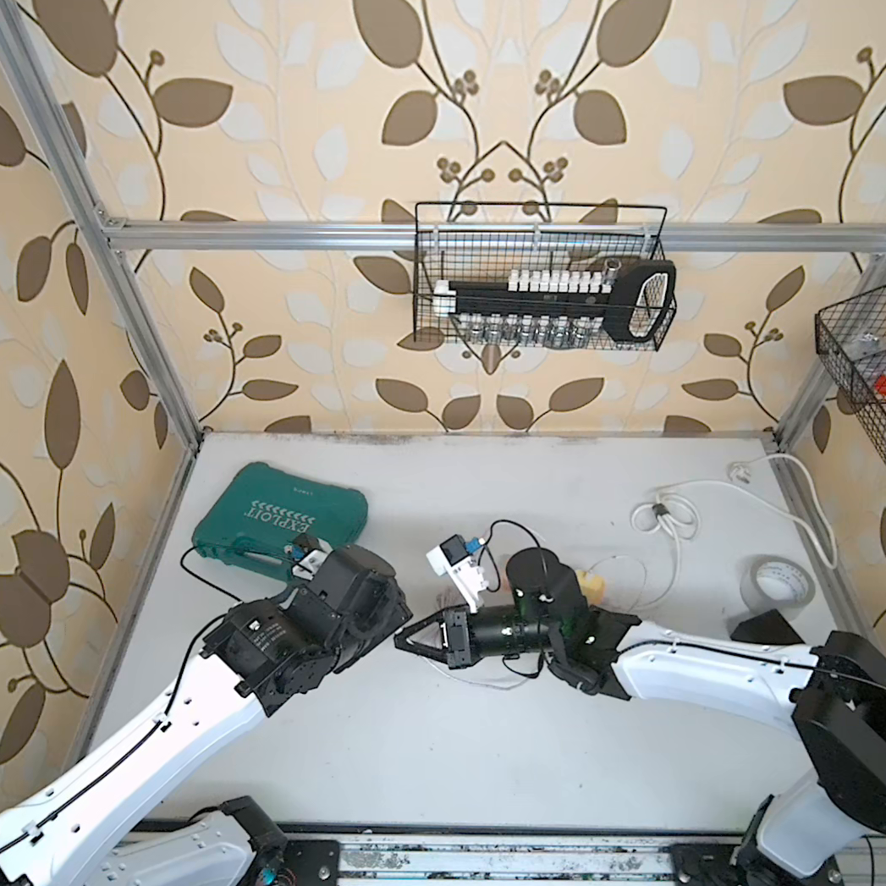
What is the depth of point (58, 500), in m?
0.867
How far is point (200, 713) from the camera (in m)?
0.460
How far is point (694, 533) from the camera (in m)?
1.074
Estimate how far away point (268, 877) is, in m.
0.671
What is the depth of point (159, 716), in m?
0.454
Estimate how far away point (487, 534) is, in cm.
70.7
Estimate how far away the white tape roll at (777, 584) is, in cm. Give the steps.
Opposite edges: (740, 579), (814, 589)
Physical span ~ 11.4 cm
Span in the image = sqrt((814 - 740)**2 + (589 - 579)**2) = 75 px
Focal length ~ 620 px
Depth = focal length * physical span / span in the image = 620 * 11.4 / 75 = 94.2 cm
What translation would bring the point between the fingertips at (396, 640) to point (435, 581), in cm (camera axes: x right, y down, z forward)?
4.7, -7.3, -2.1
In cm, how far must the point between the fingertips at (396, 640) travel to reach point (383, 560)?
18.7
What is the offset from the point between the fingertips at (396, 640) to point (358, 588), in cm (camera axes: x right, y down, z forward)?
-1.7, -9.0, -19.4
